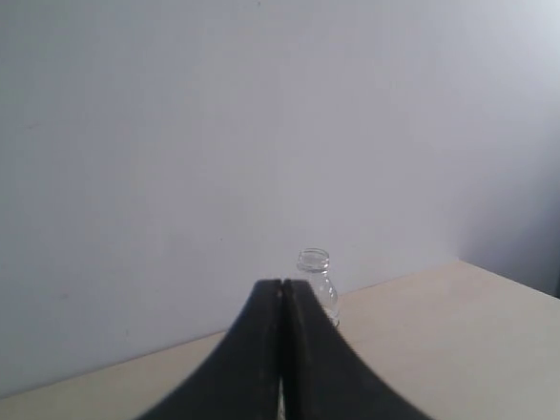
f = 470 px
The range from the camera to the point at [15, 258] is 23.6 inches.
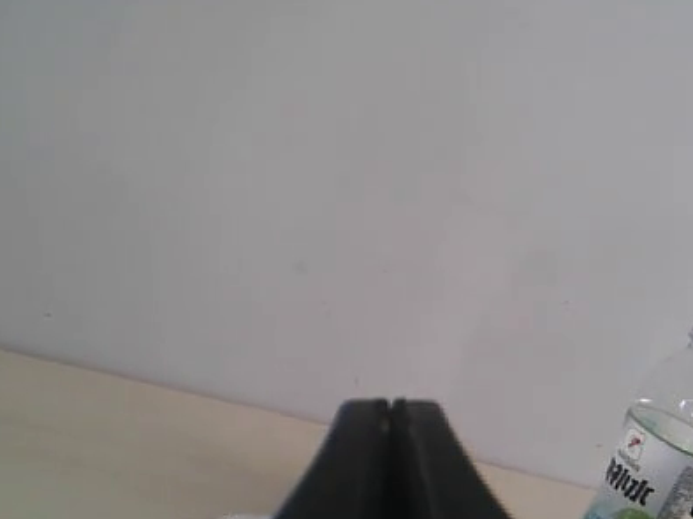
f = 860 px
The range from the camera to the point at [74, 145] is 25.2 inches.
